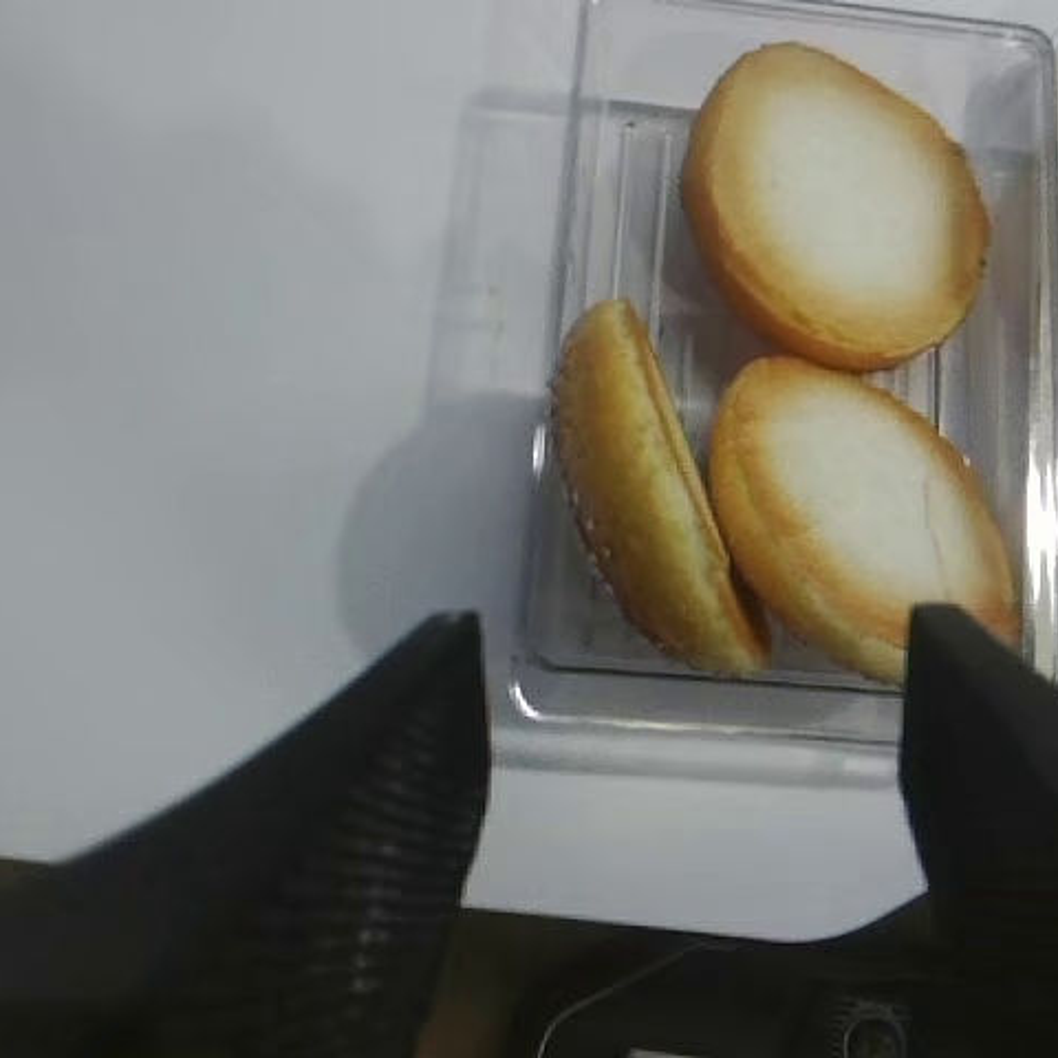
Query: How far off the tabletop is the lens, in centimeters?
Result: 30.6 cm.
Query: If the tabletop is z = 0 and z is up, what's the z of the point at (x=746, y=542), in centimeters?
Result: 6.9 cm.
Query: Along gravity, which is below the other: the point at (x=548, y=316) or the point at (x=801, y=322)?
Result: The point at (x=548, y=316).
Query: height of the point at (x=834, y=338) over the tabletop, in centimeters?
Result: 4.2 cm.
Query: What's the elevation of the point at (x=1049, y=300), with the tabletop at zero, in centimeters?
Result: 4.0 cm.
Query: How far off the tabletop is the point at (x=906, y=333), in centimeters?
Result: 3.3 cm.
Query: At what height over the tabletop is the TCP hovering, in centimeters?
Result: 18.3 cm.
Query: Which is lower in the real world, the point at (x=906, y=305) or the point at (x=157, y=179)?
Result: The point at (x=157, y=179).
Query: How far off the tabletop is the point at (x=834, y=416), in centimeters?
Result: 4.4 cm.
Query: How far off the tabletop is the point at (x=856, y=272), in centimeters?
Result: 3.9 cm.
